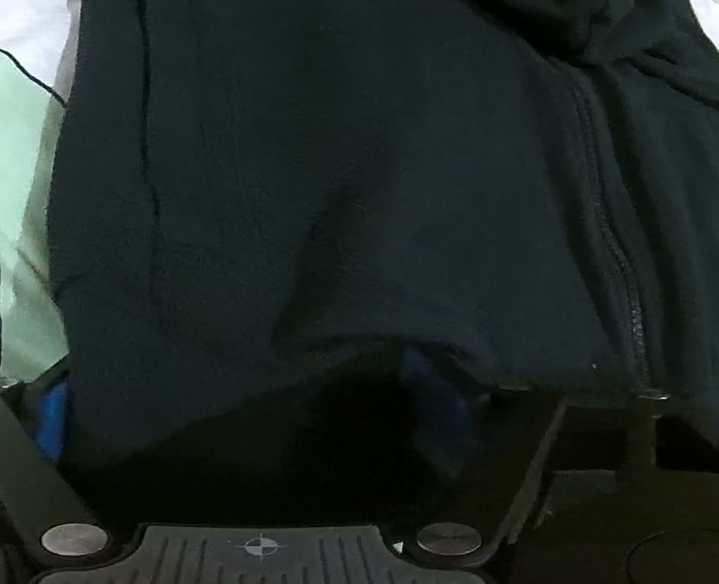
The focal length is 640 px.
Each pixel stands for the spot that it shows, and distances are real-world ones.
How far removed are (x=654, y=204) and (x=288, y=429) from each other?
19.3 centimetres

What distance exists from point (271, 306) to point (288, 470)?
37 mm

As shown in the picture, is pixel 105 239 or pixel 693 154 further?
pixel 693 154

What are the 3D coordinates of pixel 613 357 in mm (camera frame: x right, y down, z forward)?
(84, 23, 195)

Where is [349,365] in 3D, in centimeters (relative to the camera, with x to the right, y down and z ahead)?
(-0.2, 1.6, 13.7)

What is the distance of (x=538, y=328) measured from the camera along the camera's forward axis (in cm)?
18.2

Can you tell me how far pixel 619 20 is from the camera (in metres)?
0.294

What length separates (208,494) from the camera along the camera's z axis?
118 mm

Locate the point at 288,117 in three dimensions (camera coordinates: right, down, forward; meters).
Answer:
(-0.020, -0.051, 0.180)

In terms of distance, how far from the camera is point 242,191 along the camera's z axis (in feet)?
0.520

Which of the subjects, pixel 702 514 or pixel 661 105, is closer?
pixel 702 514

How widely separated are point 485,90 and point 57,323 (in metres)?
0.179

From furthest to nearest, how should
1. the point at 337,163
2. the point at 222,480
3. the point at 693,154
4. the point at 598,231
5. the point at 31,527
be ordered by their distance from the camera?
the point at 693,154
the point at 598,231
the point at 337,163
the point at 222,480
the point at 31,527

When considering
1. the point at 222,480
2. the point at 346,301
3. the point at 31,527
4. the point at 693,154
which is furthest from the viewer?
the point at 693,154

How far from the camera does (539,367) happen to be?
17.4 centimetres

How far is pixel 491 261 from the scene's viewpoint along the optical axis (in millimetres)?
185

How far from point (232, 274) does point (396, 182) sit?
60 millimetres

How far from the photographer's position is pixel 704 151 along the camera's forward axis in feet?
0.968

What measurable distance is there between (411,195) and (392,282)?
0.113 ft

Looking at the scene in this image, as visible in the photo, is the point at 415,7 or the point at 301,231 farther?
the point at 415,7

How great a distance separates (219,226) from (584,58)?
223 mm

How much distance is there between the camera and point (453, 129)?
0.685 feet

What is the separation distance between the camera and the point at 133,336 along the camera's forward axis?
0.123 metres
